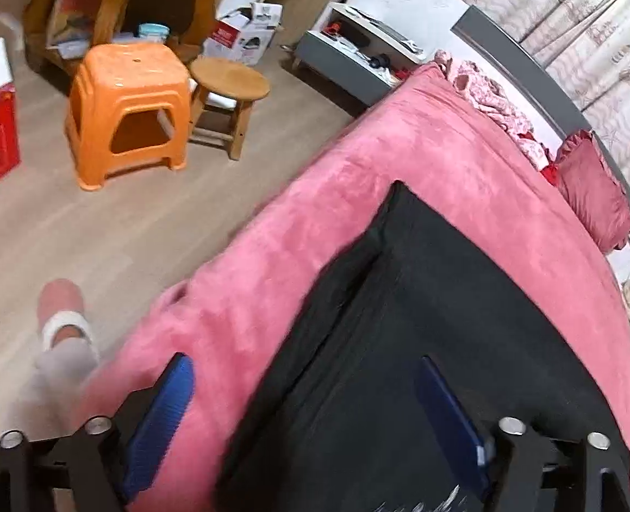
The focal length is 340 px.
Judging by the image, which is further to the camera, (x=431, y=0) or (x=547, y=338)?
(x=431, y=0)

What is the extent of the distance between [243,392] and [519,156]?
4.390ft

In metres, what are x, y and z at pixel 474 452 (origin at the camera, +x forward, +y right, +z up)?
(0.062, 0.038, -0.046)

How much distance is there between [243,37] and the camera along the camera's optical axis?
1085 millimetres

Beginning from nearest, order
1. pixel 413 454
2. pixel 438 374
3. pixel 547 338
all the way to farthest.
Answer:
pixel 438 374, pixel 413 454, pixel 547 338

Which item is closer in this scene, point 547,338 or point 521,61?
point 547,338

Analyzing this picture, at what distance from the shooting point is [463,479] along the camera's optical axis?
6.3 cm

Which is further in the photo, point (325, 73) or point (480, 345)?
point (325, 73)

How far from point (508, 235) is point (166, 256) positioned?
2.327ft

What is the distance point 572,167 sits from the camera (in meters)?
1.35

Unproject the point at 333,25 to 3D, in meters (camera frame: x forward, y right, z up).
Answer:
(1.414, 0.101, 1.189)

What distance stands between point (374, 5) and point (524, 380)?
1845 mm

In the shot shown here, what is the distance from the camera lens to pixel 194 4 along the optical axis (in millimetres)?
880

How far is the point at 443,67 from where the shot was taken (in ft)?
4.08

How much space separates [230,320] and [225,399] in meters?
0.06

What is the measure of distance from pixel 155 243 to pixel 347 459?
670mm

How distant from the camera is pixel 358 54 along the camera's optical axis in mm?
1436

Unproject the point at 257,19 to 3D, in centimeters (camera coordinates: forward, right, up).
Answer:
(106.3, -21.8, 93.9)

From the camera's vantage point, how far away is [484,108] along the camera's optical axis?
1204 mm

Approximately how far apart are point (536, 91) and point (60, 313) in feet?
6.83

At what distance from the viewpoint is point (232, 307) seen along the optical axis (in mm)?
221

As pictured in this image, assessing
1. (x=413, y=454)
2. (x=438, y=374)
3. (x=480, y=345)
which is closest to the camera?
(x=438, y=374)

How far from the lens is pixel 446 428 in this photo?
0.259 feet
